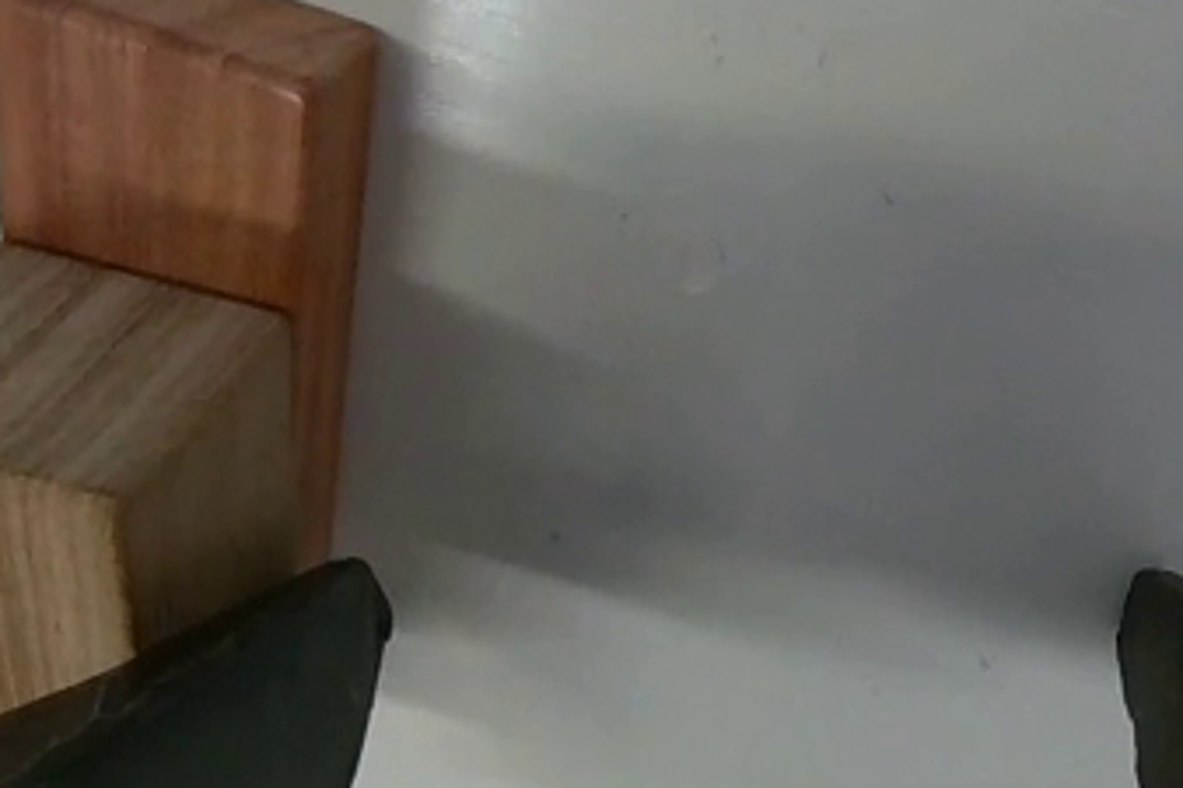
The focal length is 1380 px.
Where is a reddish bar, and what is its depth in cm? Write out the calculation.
Position in the image: (194, 124)
Endpoints: (2, 228), (354, 263)
Apparent size = √((354 - 2)² + (263 - 228)²) = 354 px
Real size ≈ 3.2 cm
Distance from the camera = focal length × real size / apparent size = 1380 × 3.2 / 354 = 12.5 cm
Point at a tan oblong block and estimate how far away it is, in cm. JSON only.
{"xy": [33, 478], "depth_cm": 10.4}
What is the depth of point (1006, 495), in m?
0.14
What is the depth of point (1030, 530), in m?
0.15
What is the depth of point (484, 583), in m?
0.16
